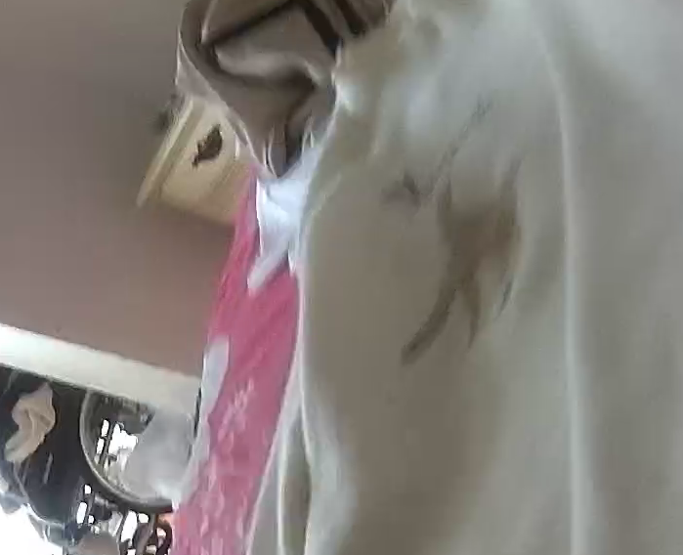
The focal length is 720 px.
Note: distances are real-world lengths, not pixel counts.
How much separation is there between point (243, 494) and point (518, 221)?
35.2cm

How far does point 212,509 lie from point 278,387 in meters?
0.142

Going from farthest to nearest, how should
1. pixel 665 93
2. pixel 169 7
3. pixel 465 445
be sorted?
1. pixel 169 7
2. pixel 465 445
3. pixel 665 93

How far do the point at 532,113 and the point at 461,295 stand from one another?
0.316ft

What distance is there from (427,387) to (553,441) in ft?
0.347

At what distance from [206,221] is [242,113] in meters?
1.276

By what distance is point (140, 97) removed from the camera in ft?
6.397

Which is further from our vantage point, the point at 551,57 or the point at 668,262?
the point at 551,57

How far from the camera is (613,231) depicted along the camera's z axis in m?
0.258

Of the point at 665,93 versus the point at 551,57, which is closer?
the point at 665,93

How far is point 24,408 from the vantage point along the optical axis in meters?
1.862

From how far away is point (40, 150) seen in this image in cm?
178.3

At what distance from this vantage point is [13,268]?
165.7cm

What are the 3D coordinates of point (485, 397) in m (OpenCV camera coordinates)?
(0.063, 0.051, 0.313)

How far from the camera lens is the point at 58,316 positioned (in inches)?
65.75

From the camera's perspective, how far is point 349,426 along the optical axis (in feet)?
1.314

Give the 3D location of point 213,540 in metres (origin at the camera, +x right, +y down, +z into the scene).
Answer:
(-0.112, 0.224, 0.595)

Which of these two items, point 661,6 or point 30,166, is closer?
point 661,6

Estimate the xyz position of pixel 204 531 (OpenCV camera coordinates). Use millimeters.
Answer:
(-125, 226, 625)

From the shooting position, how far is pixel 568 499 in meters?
0.239

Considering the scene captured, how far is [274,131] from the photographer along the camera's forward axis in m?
0.670

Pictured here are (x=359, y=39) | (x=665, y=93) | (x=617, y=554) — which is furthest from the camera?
(x=359, y=39)

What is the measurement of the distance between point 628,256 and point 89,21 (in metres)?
1.778
